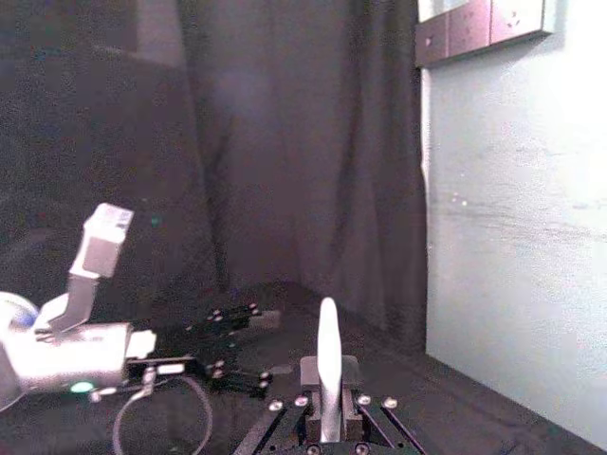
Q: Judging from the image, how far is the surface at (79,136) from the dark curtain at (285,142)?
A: 37.1 cm
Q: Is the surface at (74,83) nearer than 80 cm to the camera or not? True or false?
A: true
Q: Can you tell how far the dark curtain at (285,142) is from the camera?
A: 76.1 cm
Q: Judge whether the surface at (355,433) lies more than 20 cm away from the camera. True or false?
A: false
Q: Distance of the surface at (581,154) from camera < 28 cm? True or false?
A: false
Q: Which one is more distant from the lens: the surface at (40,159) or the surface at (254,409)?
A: the surface at (40,159)
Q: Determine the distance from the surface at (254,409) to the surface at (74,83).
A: 58.7 cm
